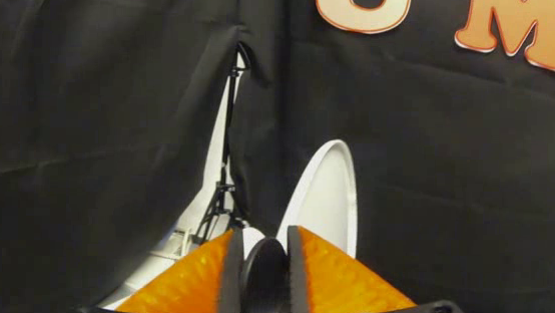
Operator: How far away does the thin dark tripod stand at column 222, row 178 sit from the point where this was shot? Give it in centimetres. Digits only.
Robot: 129.7
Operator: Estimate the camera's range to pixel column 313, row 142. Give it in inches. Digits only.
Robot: 44.0
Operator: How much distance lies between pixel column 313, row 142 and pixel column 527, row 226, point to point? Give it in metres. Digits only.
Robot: 0.831
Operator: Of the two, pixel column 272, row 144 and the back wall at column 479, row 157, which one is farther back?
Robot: pixel column 272, row 144
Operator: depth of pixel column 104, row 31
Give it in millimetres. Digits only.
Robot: 608
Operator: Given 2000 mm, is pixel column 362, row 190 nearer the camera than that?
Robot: yes
